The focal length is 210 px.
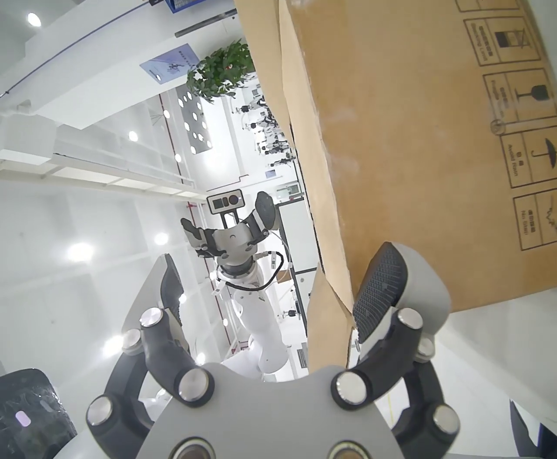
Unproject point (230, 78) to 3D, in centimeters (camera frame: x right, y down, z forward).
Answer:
(-52.2, -195.8, 252.7)

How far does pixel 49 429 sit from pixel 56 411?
0.148 feet

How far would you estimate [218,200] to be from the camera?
1.289ft

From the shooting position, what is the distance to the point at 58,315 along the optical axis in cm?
340.3

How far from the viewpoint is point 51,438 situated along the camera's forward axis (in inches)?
14.80

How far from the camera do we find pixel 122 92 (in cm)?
282.1

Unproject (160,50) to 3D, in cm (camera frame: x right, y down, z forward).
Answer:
(-134.1, -223.2, 233.9)

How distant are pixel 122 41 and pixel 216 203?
344.5cm

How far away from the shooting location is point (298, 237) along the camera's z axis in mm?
1020

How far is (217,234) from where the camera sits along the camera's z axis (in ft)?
1.11

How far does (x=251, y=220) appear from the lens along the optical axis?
0.35 meters

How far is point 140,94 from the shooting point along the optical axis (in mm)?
2940

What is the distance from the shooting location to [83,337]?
3.67 metres

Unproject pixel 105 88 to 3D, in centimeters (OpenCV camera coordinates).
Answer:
(-227.3, -202.7, 267.1)
